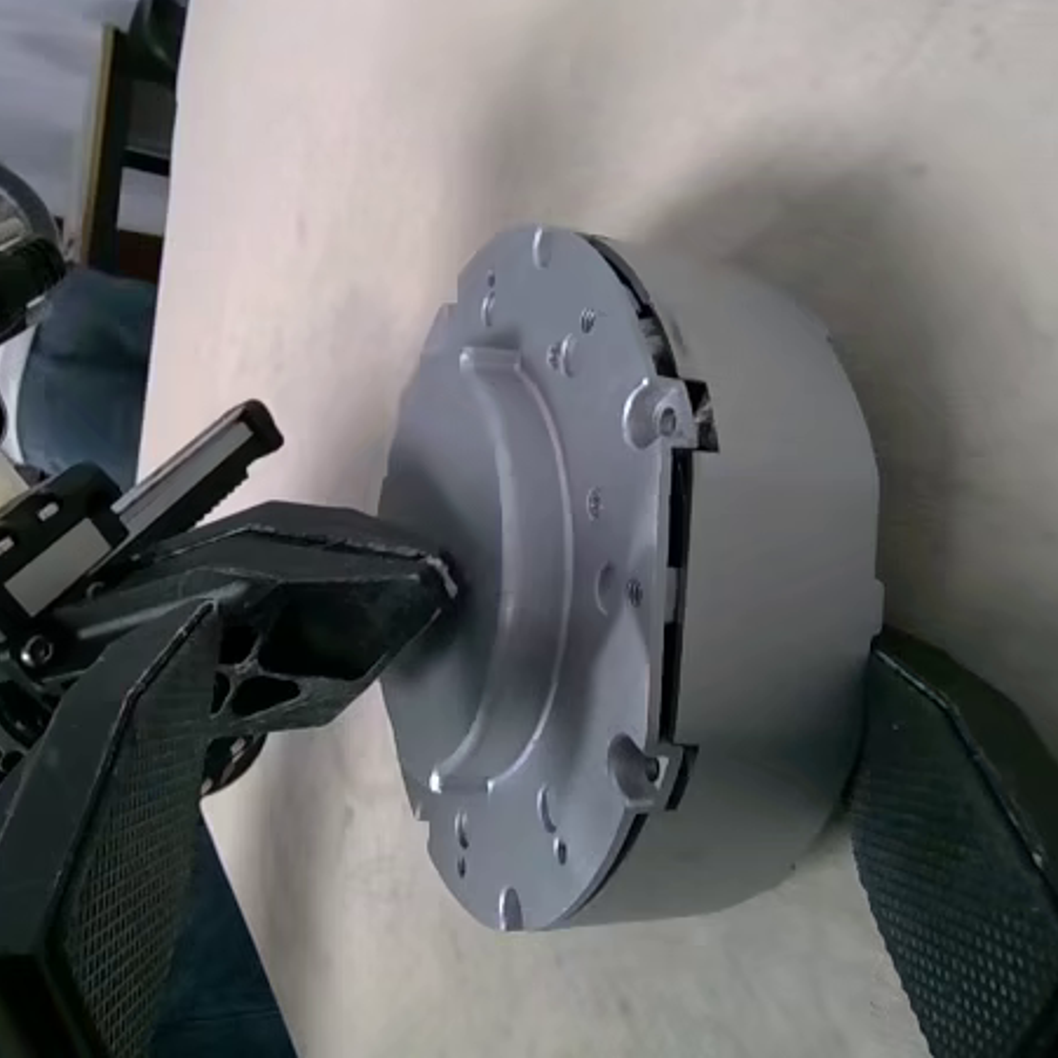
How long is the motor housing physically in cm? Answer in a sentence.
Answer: My estimate is 7.0 cm.
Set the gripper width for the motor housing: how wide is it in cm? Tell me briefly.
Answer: About 4.7 cm, judging by the image.
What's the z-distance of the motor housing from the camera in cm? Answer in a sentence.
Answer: Its depth is about 8.5 cm.
